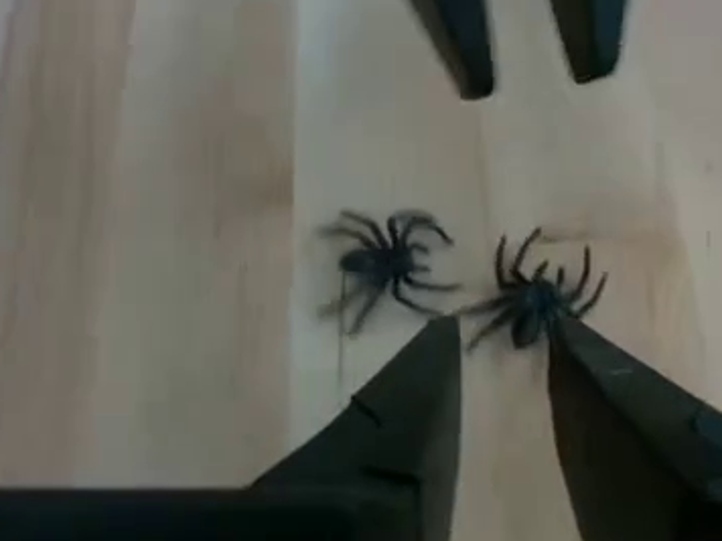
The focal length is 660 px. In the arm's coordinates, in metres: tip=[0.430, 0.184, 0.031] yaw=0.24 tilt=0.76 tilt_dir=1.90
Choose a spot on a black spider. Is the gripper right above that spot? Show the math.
Black spider: at (534, 300)
Going straight down, the gripper lands at: (518, 395)
Gap right in the picture ≈ 0.005 m
Gap up in the picture ≈ 0.020 m
Picture right, in the arm's axes = (cos(yaw), sin(yaw)) = (cos(0.24), sin(0.24)) = (0.971, 0.238)
Picture up, in the arm's axes = (-sin(yaw), cos(yaw)) = (-0.238, 0.971)
Move = gap right × picture right + gap up × picture up = 0.005 × (0.971, 0.238) + 0.020 × (-0.238, 0.971) = (0.000, 0.021) m
Goal = tip + move = (0.430, 0.184) + (0.000, 0.021) = (0.430, 0.205) m
Distance to move = √(0.000² + 0.021²) = 0.021 m
Lined up (within 0.02 m)? 0.021 ≥ 0.02, so no
